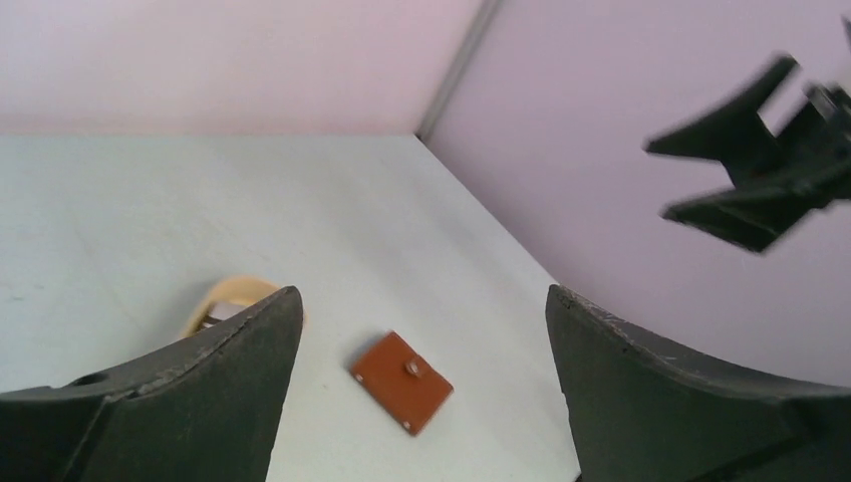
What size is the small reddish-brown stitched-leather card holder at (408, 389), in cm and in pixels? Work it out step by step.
True size ~ 10.3 cm
Opposite edges: (369, 348), (433, 413)
Size in the image = sqrt((433 - 369)**2 + (413 - 348)**2) = 91 px
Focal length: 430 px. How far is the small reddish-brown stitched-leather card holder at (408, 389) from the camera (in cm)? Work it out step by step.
Depth = focal length * true size / size in the image = 430 * 10.3 / 91 = 48.7 cm
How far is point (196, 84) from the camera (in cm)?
60.6
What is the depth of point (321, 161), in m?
0.762
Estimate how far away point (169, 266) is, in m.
0.482
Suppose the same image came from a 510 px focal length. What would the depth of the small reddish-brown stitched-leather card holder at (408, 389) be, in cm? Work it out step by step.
Depth = focal length * true size / size in the image = 510 * 10.3 / 91 = 57.7 cm
